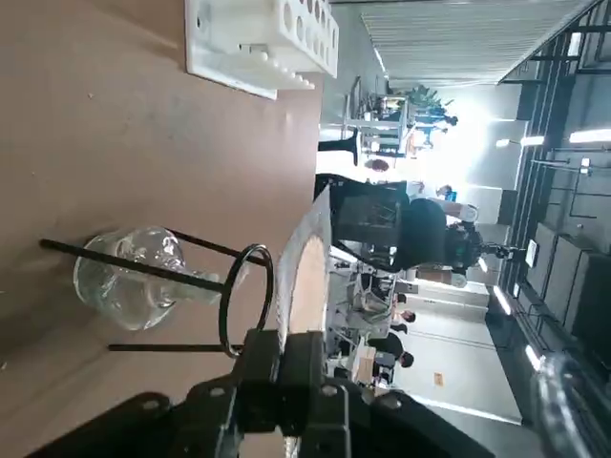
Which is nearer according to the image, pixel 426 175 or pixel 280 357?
pixel 280 357

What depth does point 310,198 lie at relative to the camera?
2.781 feet

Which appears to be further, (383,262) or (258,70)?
(383,262)

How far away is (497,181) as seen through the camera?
19.804 feet

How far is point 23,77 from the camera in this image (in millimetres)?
215

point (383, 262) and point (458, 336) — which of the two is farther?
point (458, 336)

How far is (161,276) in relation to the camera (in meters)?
0.23

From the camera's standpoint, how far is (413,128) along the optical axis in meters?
5.80

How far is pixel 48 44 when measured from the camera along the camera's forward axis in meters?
0.23

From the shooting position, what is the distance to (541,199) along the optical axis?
590.1cm

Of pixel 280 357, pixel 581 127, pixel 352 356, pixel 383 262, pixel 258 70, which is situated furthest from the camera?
pixel 581 127

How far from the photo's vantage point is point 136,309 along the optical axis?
0.868ft

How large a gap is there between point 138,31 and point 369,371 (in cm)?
284.0

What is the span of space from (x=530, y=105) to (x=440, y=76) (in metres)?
1.52

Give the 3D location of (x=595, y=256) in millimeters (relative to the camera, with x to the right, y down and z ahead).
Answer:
(3672, 298, 4684)

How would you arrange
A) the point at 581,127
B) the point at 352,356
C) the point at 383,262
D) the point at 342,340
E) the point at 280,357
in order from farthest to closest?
the point at 581,127 > the point at 342,340 > the point at 352,356 > the point at 383,262 > the point at 280,357

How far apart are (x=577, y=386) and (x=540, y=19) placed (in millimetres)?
4522

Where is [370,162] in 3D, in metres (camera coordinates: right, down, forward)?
(1.047, -1.179, 6.197)

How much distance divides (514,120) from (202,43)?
6746 millimetres

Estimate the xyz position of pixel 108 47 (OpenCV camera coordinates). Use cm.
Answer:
(-14.6, -13.6, 26.7)

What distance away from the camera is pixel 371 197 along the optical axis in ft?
6.32

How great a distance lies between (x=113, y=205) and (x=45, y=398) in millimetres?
145

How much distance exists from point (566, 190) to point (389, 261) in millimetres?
5266
